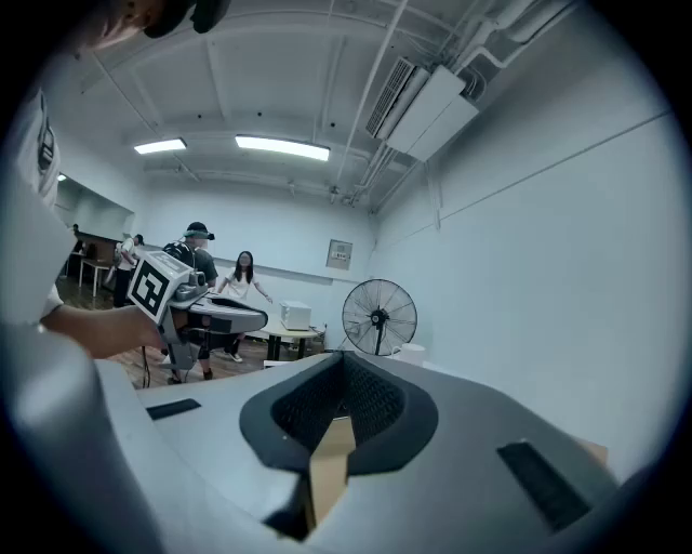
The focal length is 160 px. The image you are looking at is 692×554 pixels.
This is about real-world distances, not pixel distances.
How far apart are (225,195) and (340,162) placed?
2539mm

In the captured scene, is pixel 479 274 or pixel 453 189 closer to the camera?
pixel 479 274

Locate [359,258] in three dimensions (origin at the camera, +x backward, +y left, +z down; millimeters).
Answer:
(-3390, -302, -352)

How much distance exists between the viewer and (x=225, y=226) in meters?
2.839

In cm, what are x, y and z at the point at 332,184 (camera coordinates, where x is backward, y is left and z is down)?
(-290.6, 24.3, -174.5)

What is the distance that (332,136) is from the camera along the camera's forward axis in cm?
191.2

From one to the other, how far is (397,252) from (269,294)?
2.473 m

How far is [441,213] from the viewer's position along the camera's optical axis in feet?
5.062

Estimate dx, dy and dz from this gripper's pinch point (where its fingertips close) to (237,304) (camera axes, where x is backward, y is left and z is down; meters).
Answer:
(-0.108, 0.153, -0.009)

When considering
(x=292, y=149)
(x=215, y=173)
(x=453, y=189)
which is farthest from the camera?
(x=215, y=173)

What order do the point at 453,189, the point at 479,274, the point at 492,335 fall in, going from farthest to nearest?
the point at 453,189, the point at 479,274, the point at 492,335

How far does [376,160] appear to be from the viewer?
203.8 cm

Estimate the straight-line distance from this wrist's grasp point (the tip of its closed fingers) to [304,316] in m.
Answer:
1.835

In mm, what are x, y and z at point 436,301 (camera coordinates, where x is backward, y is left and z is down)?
(-1469, -896, 261)

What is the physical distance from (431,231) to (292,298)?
265.6cm

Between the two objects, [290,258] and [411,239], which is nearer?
[411,239]

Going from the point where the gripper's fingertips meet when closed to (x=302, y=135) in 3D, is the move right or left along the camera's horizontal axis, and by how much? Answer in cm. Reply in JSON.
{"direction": "left", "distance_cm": 60.0}

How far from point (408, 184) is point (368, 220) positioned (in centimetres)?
129.1

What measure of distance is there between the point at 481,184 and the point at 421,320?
1443 mm

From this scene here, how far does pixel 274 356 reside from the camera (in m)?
1.913

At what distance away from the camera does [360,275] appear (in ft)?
11.097

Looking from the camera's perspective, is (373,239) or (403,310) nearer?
(403,310)

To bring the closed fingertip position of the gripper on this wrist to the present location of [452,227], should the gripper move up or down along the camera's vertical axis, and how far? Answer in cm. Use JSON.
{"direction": "up", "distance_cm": 51.0}

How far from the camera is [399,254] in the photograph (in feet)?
7.587

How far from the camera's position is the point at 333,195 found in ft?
10.085

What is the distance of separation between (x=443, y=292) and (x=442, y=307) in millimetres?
143

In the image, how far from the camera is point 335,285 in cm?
329.3
